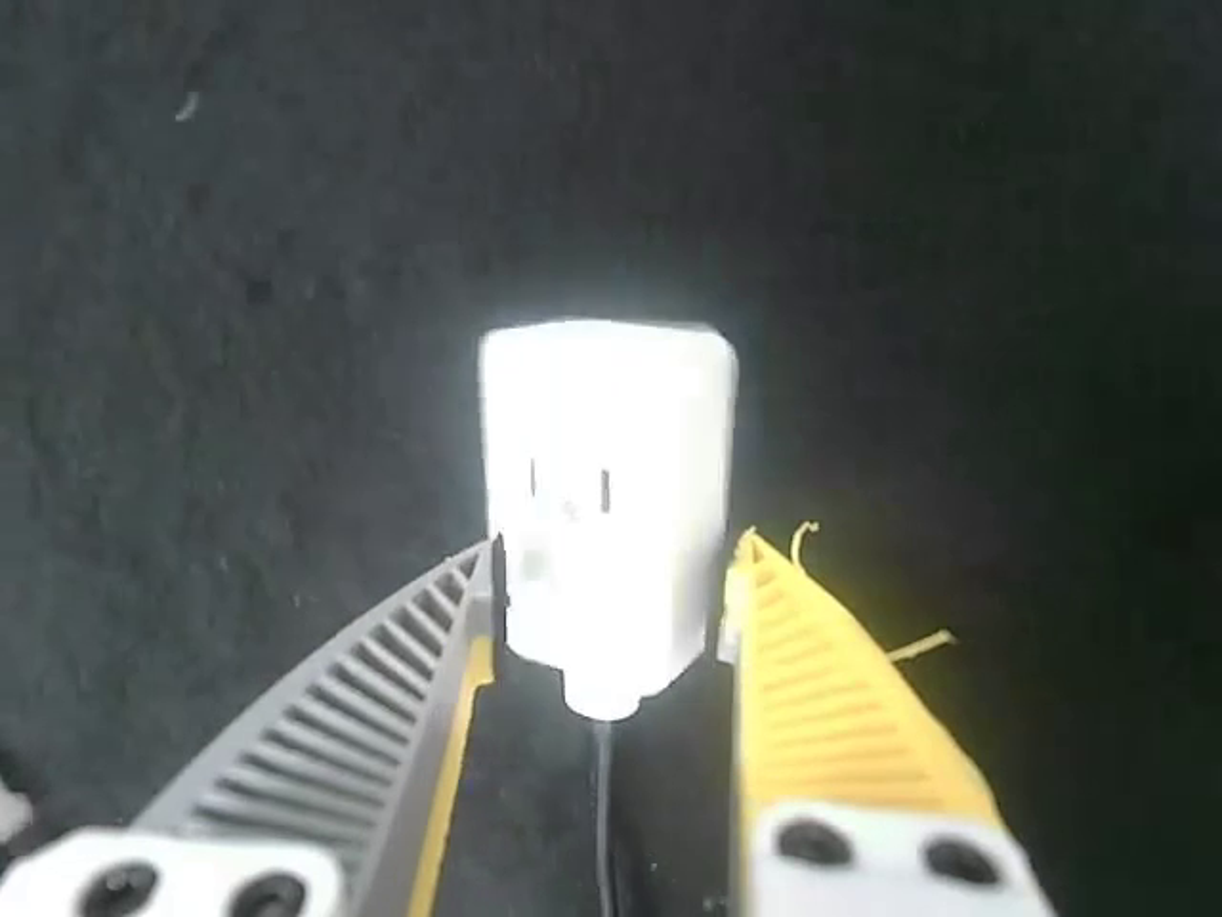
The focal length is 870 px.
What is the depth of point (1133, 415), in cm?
13.7
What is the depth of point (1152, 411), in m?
0.137
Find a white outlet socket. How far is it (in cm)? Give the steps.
Position in the image: (606, 449)
Endpoints: (487, 520), (724, 520)
Apparent span = 724 - 487 = 237 px
Actual span ≈ 3.5 cm
Depth = focal length · actual span / apparent span = 870 · 3.5 / 237 = 12.8 cm
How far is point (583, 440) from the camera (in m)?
0.119
